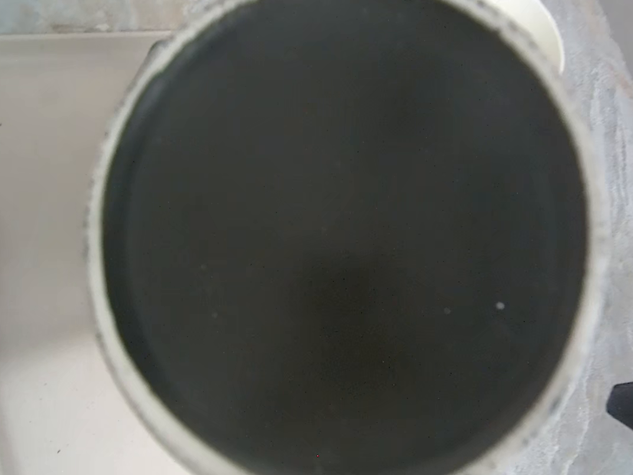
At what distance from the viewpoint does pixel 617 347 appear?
373mm

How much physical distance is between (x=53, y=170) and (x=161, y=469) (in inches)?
6.74

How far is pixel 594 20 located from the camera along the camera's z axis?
1.676ft

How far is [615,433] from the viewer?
34.3cm

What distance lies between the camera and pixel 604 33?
0.511 meters

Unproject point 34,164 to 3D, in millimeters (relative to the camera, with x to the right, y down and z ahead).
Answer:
(-161, -38, 233)

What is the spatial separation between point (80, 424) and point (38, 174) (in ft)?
0.436

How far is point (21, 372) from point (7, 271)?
5.0cm

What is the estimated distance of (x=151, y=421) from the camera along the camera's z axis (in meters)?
0.059

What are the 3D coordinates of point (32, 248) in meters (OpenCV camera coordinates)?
(-0.156, 0.006, 0.221)

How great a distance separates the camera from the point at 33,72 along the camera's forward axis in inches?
9.75

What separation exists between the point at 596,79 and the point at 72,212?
560mm

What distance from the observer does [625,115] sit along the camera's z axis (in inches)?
18.99

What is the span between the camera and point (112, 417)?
21.2 cm

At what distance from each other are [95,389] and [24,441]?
3.7 cm

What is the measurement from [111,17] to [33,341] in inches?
7.93

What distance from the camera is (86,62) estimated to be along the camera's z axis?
261mm

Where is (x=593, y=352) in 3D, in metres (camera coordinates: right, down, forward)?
(0.259, 0.101, 0.359)
